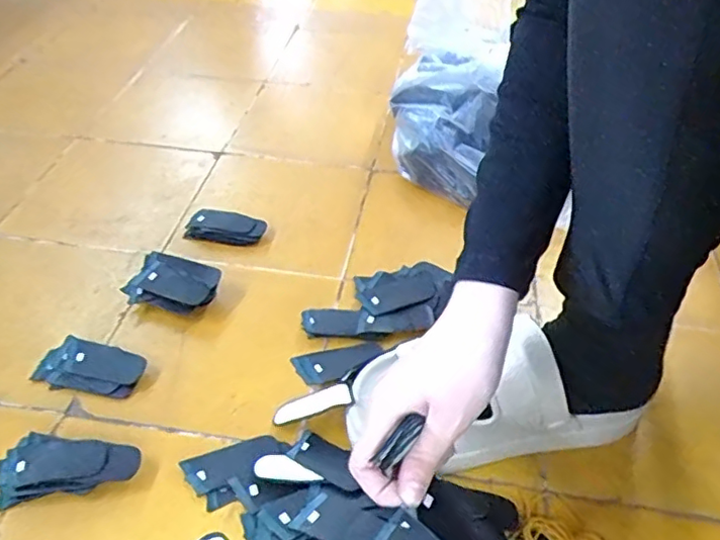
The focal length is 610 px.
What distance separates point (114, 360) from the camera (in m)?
0.547

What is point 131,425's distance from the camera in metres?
0.513

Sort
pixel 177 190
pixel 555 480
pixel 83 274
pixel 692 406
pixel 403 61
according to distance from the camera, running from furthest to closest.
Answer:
pixel 403 61
pixel 177 190
pixel 83 274
pixel 692 406
pixel 555 480

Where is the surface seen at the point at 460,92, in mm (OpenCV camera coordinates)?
(121, -214, 729)

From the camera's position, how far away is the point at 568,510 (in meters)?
0.462

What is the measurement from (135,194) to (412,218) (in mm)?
331

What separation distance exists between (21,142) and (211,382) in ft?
1.575

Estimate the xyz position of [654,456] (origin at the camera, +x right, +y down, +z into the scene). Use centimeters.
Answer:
(24.6, 15.6, 50.1)

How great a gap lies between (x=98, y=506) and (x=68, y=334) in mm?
183

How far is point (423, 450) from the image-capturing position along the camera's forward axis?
1.127 ft

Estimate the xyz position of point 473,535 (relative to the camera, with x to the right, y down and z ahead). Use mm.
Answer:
(82, 192, 438)

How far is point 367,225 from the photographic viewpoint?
69.7 cm

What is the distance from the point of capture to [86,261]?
650mm

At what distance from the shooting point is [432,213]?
0.704m

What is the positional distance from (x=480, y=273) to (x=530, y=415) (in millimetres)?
153

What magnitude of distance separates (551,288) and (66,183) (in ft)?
1.894

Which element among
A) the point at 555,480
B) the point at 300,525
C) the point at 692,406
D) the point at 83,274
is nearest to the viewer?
the point at 300,525

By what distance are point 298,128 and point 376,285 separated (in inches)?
13.27

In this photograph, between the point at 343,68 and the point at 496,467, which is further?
the point at 343,68

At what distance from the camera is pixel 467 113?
28.37 inches

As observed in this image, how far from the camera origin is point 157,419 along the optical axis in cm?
51.5

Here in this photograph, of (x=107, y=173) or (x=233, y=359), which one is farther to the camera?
(x=107, y=173)

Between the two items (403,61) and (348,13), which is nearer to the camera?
(403,61)
